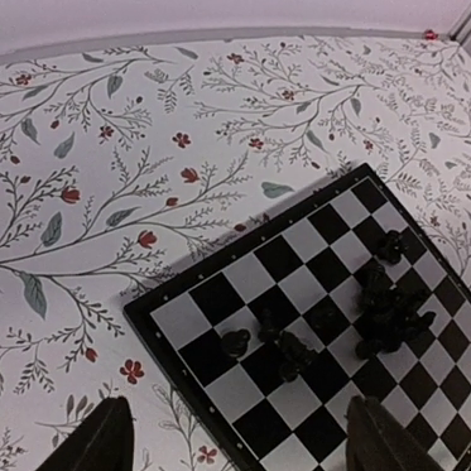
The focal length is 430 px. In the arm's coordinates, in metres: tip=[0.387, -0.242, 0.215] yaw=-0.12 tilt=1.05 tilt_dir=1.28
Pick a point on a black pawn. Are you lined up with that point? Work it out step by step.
Black pawn: at (235, 340)
Going straight down, the gripper lands at: (151, 436)
Offset right in the image ≈ 0.053 m
Offset up in the image ≈ 0.070 m
Image right, in the arm's axes = (cos(yaw), sin(yaw)) = (cos(-0.12), sin(-0.12)) = (0.993, -0.120)
Image up, in the arm's axes = (-sin(yaw), cos(yaw)) = (0.120, 0.993)
Move = offset right * image right + offset up * image up = 0.053 * (0.993, -0.120) + 0.070 * (0.120, 0.993) = (0.061, 0.063) m
Target = tip + move = (0.387, -0.242) + (0.061, 0.063) = (0.448, -0.179) m
Distance to move = sqrt(0.061^2 + 0.063^2) = 0.088 m
Lined up (within 0.02 m)? 0.088 >= 0.02, so no
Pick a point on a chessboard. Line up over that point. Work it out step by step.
Chessboard: at (448, 383)
Going straight down, the gripper lands at: (151, 436)
Offset right in the image ≈ 0.248 m
Offset up in the image ≈ 0.037 m
Image right, in the arm's axes = (cos(yaw), sin(yaw)) = (cos(-0.12), sin(-0.12)) = (0.993, -0.120)
Image up, in the arm's axes = (-sin(yaw), cos(yaw)) = (0.120, 0.993)
Move = offset right * image right + offset up * image up = 0.248 * (0.993, -0.120) + 0.037 * (0.120, 0.993) = (0.251, 0.007) m
Target = tip + move = (0.387, -0.242) + (0.251, 0.007) = (0.638, -0.235) m
Distance to move = sqrt(0.251^2 + 0.007^2) = 0.251 m
Lined up already (within 0.02 m)? 0.251 >= 0.02, so no
